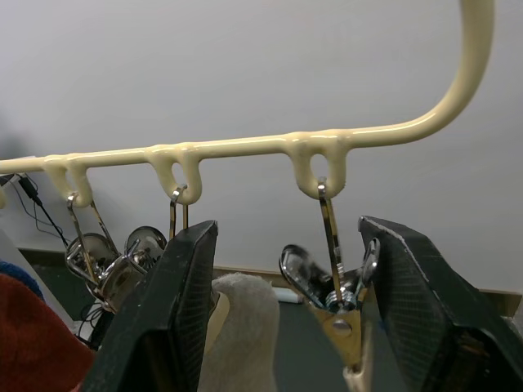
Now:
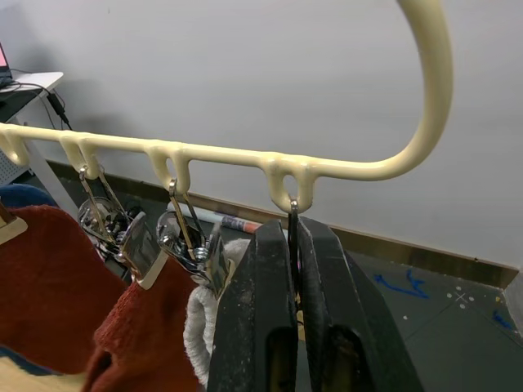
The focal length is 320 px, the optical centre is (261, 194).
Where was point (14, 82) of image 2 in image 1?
out of view
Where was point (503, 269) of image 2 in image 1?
[505, 296]
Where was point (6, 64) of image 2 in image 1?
out of view
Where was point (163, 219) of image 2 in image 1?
moved
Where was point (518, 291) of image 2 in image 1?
out of view
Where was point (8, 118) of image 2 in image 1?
out of view
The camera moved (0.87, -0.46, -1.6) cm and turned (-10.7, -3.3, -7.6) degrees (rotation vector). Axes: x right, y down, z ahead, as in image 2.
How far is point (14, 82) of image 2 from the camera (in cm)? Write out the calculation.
In image 1: out of view, so can't triangulate
Estimated depth ≈ 93.9 cm
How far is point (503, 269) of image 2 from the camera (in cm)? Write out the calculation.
In image 1: (505, 296)
Lens distortion: small
Without the rotation = (505, 296) rotated by (10.7, 3.3, 7.6) degrees = (510, 268)
Parallax in x = 510 - 503 = 7 px, too small to triangulate
Estimated depth ≈ 90.5 cm
